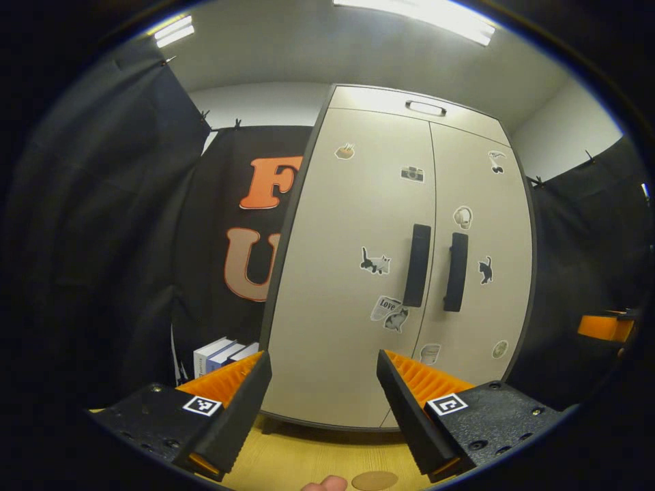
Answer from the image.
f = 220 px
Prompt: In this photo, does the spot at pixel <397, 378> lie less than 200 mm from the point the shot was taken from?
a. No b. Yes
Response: b

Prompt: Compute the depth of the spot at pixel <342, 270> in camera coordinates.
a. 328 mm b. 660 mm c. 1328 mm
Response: a

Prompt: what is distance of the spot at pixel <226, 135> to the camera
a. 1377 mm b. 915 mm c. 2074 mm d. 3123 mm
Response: b

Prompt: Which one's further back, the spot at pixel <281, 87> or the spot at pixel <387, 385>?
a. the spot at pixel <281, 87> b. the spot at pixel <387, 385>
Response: a

